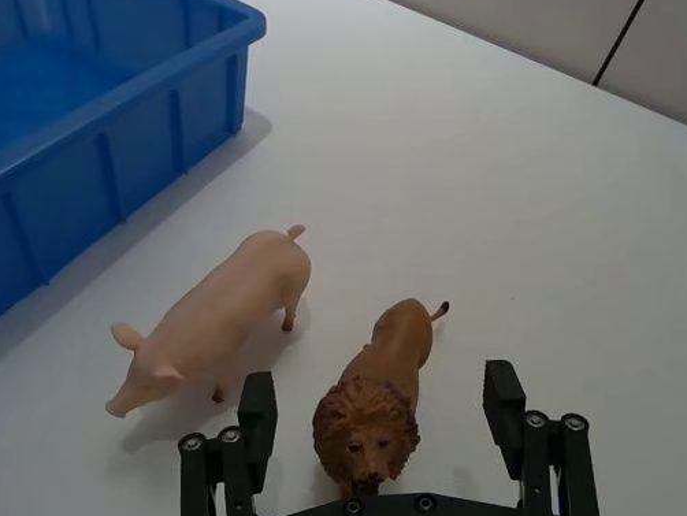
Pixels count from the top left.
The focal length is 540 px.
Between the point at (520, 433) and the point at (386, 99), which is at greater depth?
the point at (386, 99)
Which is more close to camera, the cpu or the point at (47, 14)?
not visible
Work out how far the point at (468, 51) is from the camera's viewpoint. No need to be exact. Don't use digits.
eighteen inches
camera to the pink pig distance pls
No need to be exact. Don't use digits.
eight inches
